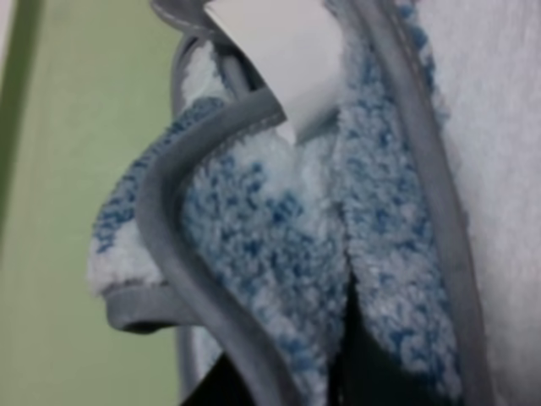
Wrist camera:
Estimate how far from the lens the spot at pixel x=36, y=200 is. In cm, please.
23.3 cm.
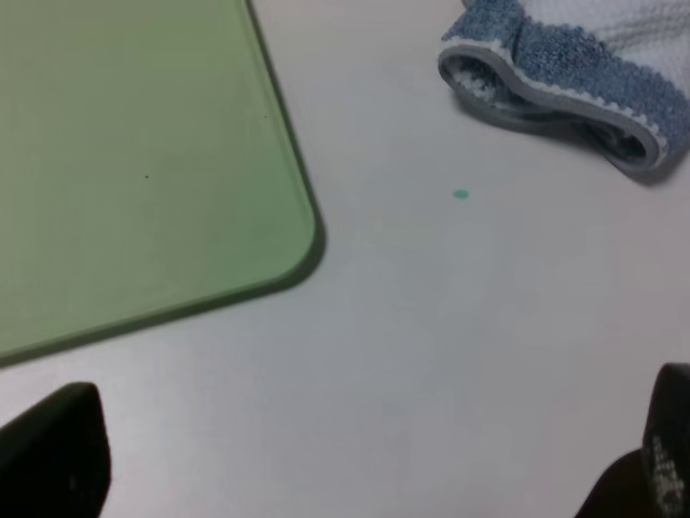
Estimate how far from the lens the spot at pixel x=102, y=272 is. In cm, please.
35.1 cm.
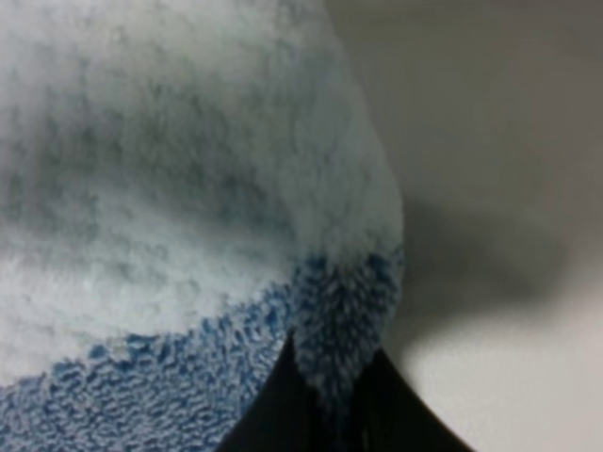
Estimate how far from the lens the spot at pixel x=475, y=62 is. In cm, please.
9.7 cm.
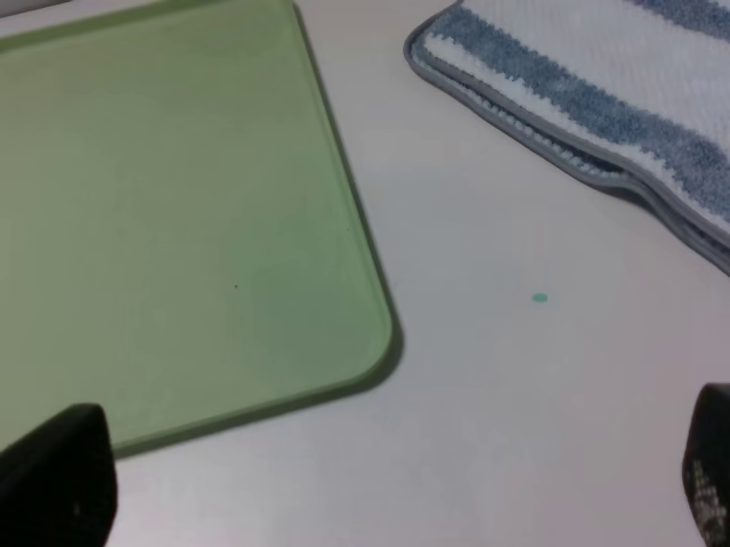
Estimate how far from the lens the spot at pixel x=219, y=426 is. In cm, please.
36.7 cm.
